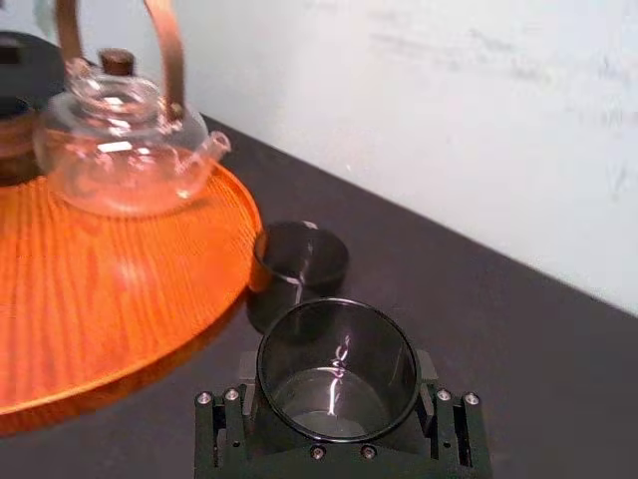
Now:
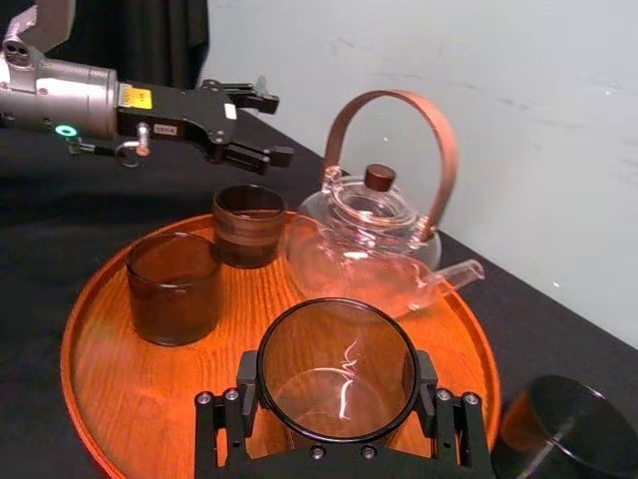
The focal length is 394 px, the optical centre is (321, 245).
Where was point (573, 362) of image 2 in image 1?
[350, 225]
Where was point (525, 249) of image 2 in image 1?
[320, 138]
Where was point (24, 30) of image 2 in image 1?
out of view
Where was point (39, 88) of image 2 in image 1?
out of view
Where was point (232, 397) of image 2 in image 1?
on the gripper
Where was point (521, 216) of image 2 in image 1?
[310, 105]
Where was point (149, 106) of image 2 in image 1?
out of view
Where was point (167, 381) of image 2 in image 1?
out of view
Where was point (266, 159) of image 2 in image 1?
out of view
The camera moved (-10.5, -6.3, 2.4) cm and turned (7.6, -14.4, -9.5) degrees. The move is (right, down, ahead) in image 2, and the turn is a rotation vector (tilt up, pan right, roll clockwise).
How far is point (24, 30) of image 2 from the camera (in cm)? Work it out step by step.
In image 1: out of view, so can't triangulate
Depth by eye ≈ 25.7 cm
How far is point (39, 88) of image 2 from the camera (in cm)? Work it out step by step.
In image 1: out of view, so can't triangulate
Depth by eye ≈ 28.2 cm
